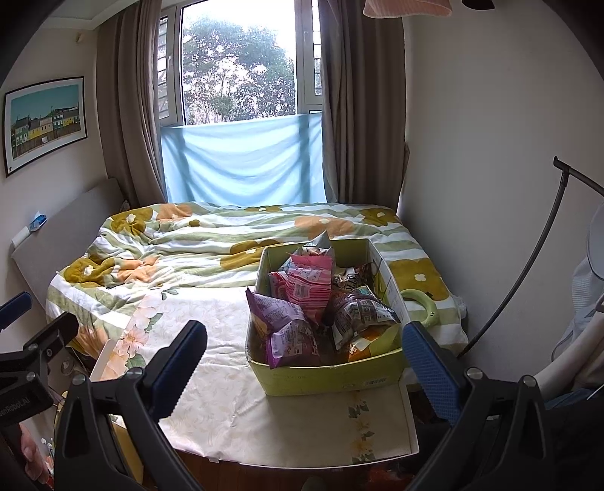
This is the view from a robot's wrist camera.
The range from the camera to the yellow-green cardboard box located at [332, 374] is 0.279 metres.
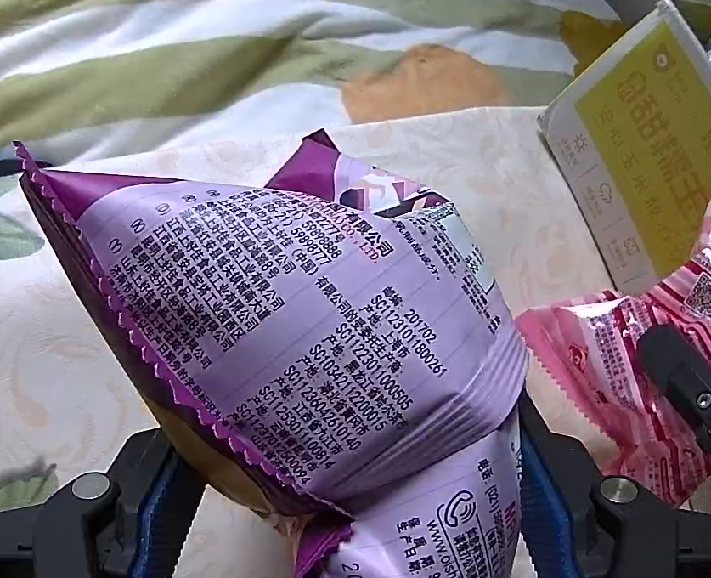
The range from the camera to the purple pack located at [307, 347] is 0.074 metres.
